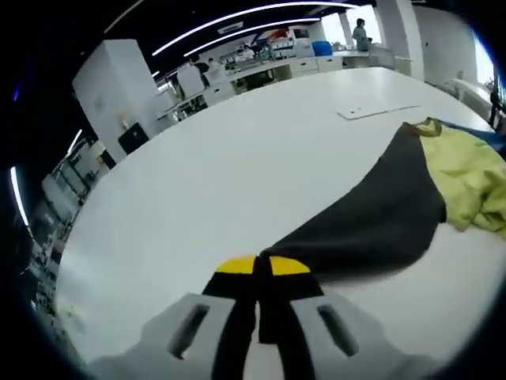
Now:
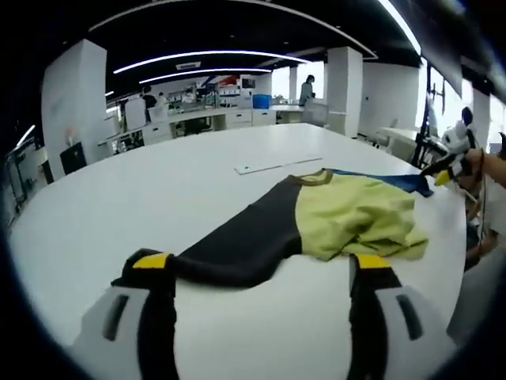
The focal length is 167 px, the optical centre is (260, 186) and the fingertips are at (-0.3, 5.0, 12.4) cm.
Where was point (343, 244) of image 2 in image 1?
[475, 213]
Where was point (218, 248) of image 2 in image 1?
[368, 217]
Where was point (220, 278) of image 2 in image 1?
[383, 258]
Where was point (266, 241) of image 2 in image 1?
[416, 205]
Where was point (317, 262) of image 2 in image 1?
[458, 232]
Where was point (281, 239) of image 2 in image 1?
[434, 201]
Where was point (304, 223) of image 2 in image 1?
[441, 183]
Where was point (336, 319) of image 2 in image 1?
out of view
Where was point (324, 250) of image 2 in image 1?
[464, 219]
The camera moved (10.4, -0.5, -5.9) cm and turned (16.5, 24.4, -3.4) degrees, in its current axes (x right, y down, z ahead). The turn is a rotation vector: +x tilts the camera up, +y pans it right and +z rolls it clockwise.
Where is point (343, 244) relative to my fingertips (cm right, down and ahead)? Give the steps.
Same point in image 1: (475, 213)
Lens distortion: too large to triangulate
Depth ≈ 21.5 cm
Right of the camera ≈ 12.4 cm
Down from the camera ≈ 8.7 cm
Offset = (right, down, depth) − fingertips = (12.4, 8.7, 21.5) − (-0.3, 5.0, 12.4) = (12.7, 3.7, 9.1) cm
Between the fingers? no
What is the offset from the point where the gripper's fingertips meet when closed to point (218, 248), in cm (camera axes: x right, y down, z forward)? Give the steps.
Same point in image 1: (368, 217)
Lens distortion: too large to triangulate
Depth ≈ 22.8 cm
Right of the camera ≈ -6.1 cm
Down from the camera ≈ 9.1 cm
Offset = (right, down, depth) − fingertips = (-6.1, 9.1, 22.8) − (-0.3, 5.0, 12.4) = (-5.8, 4.1, 10.4) cm
Between the fingers? no
